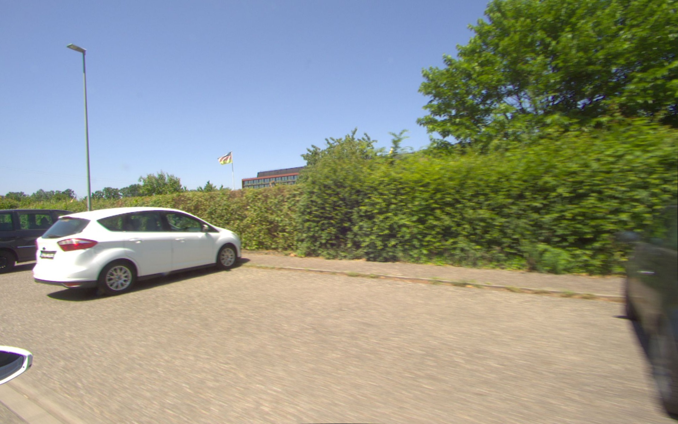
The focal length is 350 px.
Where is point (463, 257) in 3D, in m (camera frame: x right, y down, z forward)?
(2.76, 0.83, 7.72)

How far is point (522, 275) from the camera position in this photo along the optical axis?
6.65 m

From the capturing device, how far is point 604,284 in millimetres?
5801

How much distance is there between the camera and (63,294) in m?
6.68

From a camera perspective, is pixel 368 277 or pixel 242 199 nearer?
pixel 368 277

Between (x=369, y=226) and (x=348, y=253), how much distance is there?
985 mm

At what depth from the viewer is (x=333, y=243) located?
964 centimetres

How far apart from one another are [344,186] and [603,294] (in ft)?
19.7

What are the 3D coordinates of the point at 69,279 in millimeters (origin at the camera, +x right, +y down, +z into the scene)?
(-4687, 1016, 6016)

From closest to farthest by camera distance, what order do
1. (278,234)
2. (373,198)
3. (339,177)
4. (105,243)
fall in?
(105,243), (373,198), (339,177), (278,234)

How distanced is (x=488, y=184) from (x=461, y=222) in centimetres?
96

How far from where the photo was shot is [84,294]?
657cm

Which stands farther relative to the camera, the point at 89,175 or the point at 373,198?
the point at 89,175

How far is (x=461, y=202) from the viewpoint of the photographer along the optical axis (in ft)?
25.5

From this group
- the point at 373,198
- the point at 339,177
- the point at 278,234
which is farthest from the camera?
the point at 278,234

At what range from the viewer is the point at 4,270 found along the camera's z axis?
970 cm

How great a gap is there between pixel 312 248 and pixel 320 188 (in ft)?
5.43

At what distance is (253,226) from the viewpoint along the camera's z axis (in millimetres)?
11190

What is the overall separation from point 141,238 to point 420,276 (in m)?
5.62

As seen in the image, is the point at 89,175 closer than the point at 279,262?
No

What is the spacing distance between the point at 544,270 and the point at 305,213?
5.99m

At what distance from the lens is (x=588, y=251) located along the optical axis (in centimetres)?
652

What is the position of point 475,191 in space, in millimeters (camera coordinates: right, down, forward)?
(2965, -569, 7548)
